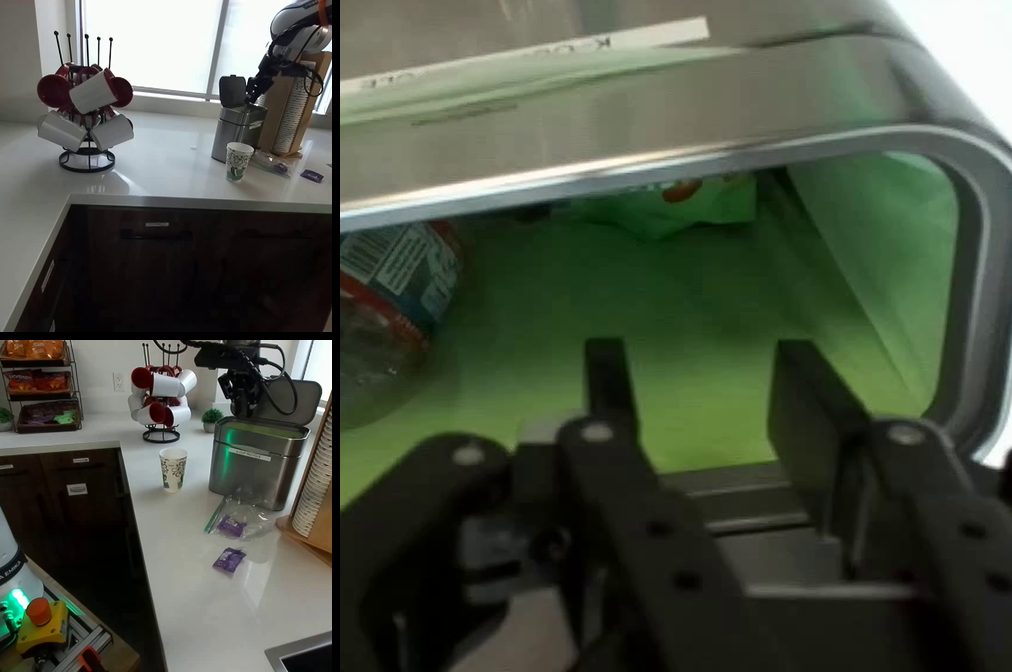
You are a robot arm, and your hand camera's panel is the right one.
**Say the depth of the surface at (406, 645).**
roughly 98 mm

**closer to camera: the green packet located at (680, 207) or the bin located at (605, 122)?**
the bin

**Give me the direct distance from the bin located at (605, 122) to the green packet located at (680, 207).**
roughly 146 mm

**The surface at (391, 328) is how far from the camera?**
roughly 273 mm

